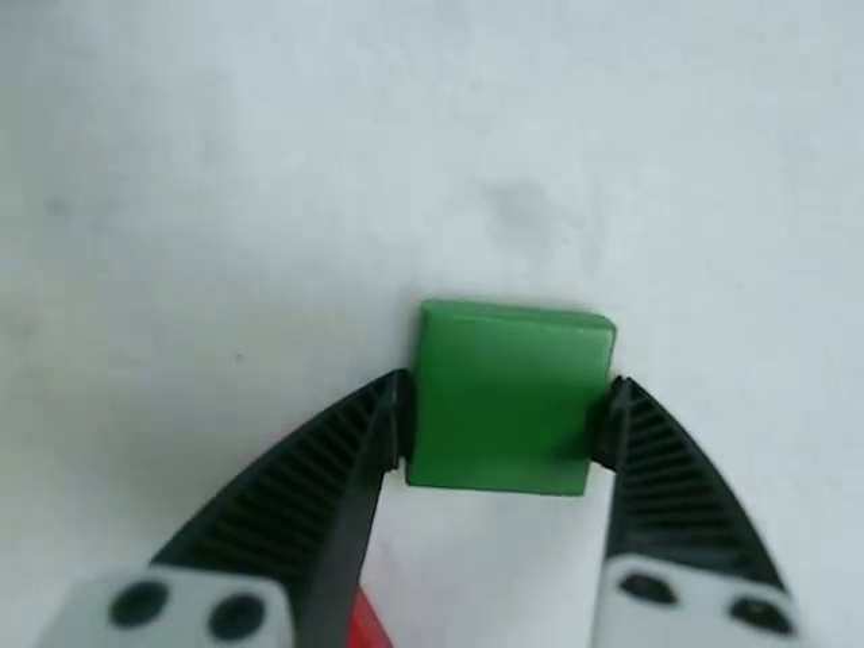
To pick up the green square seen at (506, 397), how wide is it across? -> about 0.036 meters
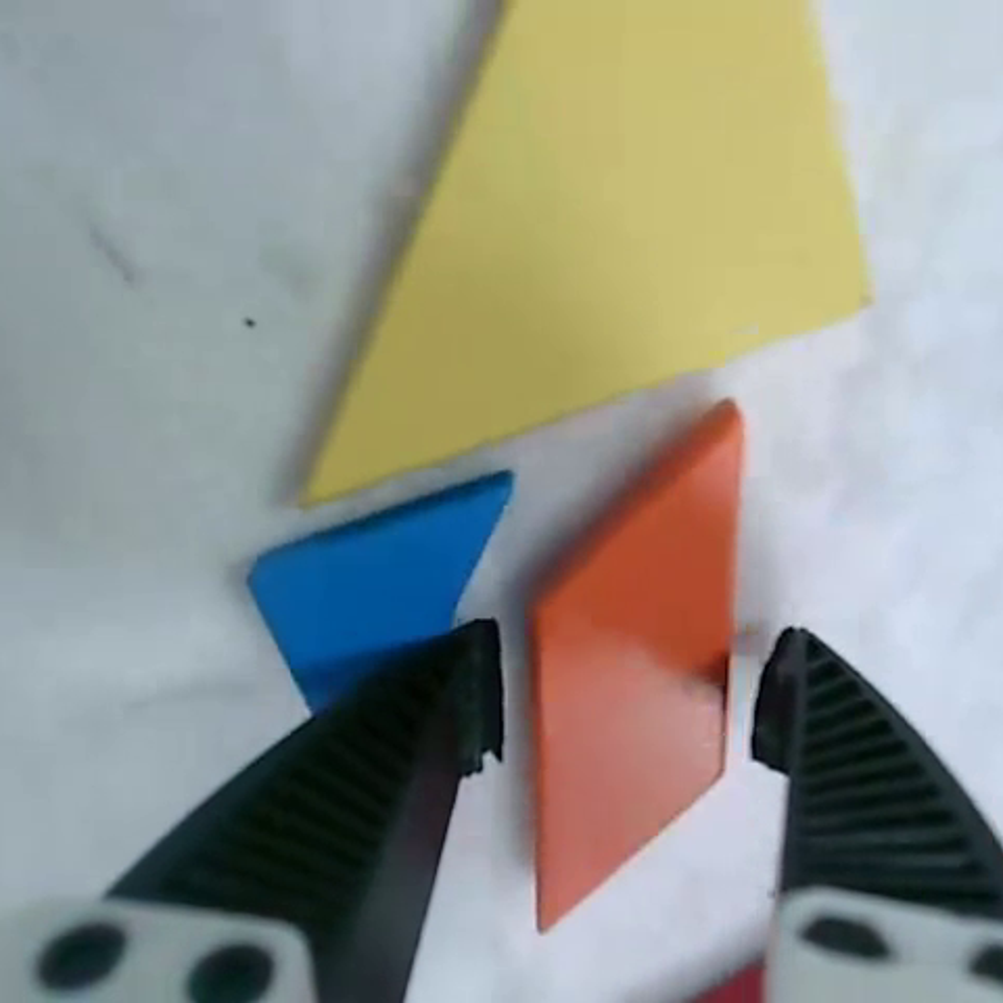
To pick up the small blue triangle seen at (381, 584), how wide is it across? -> about 0.017 meters
